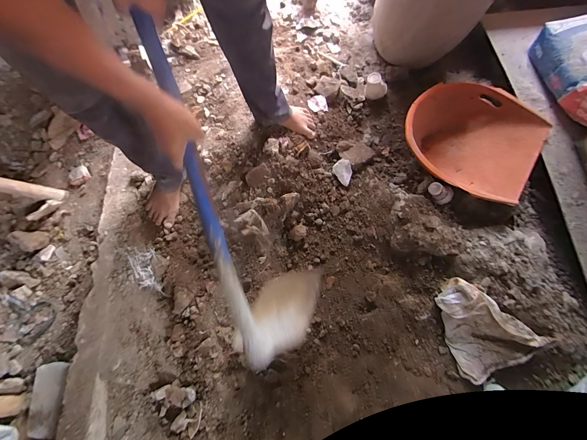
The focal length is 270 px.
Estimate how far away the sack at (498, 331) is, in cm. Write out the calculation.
Endpoints: (435, 297), (529, 360)
Actual size ≈ 32.9 cm
Size in pixels = sqrt((529 - 435)^2 + (360 - 297)^2) = 113 px
Depth = focal length * actual size / size in pixels = 270 * 32.9 / 113 = 78.6 cm
